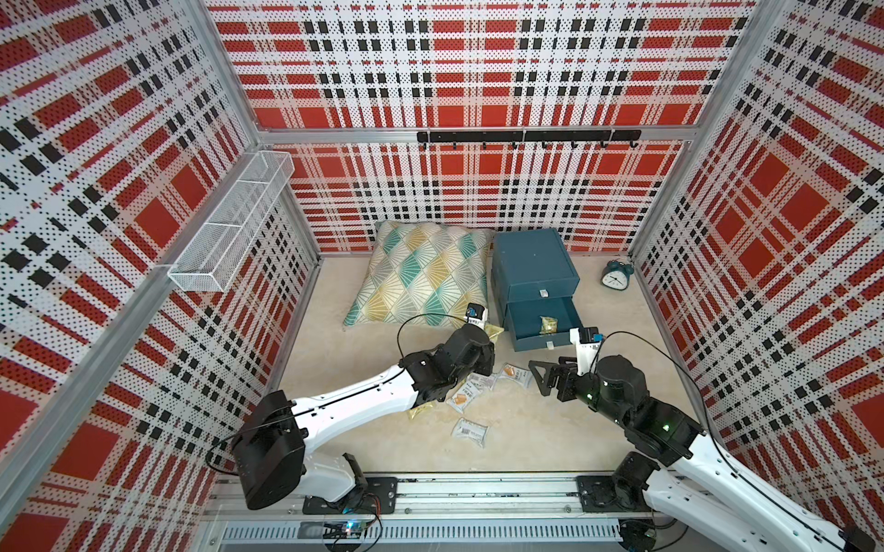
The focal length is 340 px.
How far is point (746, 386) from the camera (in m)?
0.797
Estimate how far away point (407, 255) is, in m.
0.999
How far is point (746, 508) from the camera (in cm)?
46.0
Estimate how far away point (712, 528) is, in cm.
53.7
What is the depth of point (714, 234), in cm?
89.4
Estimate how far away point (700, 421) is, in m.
0.873
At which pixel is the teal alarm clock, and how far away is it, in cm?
(616, 274), 109.9 cm
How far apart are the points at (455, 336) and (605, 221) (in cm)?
85.9
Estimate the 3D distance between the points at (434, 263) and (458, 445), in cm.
48.7
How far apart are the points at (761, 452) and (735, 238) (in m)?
0.498
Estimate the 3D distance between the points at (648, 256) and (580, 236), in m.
0.249
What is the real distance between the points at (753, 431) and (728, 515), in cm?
34.3
